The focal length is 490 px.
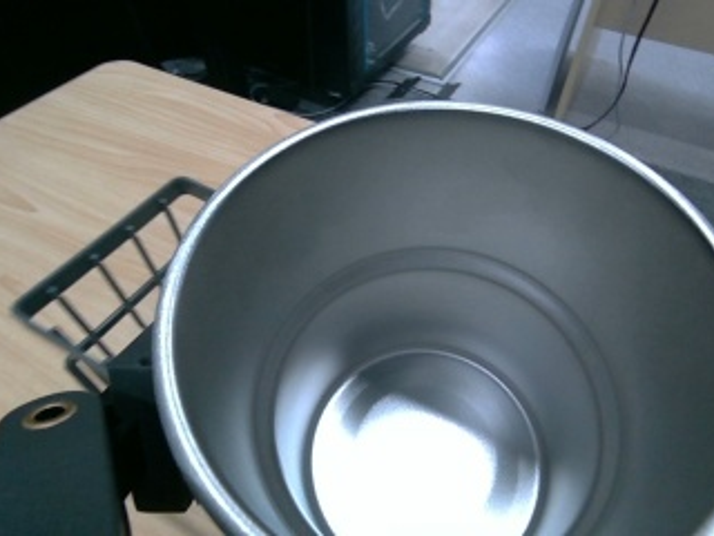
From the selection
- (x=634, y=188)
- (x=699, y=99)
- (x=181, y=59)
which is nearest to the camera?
(x=634, y=188)

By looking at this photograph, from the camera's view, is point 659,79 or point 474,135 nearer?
point 474,135

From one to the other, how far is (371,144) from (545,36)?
7.262 feet

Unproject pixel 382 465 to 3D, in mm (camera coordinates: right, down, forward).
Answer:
(5, 40, 98)

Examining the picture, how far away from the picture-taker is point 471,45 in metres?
1.88

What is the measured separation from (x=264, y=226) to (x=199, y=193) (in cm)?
17.1

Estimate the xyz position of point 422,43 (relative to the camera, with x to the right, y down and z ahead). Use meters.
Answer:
(0.263, -0.887, 1.898)

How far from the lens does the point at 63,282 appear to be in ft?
0.66

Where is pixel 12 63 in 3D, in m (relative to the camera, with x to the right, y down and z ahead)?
(-0.756, -0.450, 1.123)

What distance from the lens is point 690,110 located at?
1593mm

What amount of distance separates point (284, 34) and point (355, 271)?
151.3cm

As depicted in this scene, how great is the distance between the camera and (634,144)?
1.48 m

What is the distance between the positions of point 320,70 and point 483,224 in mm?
1525

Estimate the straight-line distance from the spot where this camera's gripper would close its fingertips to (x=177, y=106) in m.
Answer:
0.42

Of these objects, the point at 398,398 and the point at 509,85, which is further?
the point at 509,85

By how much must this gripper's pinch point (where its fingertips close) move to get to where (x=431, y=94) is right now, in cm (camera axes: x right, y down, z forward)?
(24.4, -60.7, 155.5)

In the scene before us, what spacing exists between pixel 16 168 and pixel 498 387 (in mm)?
442

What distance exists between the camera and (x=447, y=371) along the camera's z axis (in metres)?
0.11

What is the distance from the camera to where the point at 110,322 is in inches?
9.25

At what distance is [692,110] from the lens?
5.226 feet

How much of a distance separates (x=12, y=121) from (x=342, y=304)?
19.05 inches

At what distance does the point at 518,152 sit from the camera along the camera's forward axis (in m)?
0.08

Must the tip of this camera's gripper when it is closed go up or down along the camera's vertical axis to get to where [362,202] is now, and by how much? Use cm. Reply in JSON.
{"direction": "up", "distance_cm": 1.8}

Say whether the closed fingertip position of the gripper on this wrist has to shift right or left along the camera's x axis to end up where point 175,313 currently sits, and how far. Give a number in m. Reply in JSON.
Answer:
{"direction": "left", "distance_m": 0.040}

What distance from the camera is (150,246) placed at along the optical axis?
35.1cm

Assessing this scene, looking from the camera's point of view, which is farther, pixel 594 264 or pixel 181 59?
pixel 181 59

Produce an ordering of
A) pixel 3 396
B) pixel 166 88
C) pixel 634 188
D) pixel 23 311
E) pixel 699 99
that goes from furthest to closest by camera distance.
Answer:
1. pixel 699 99
2. pixel 166 88
3. pixel 3 396
4. pixel 23 311
5. pixel 634 188
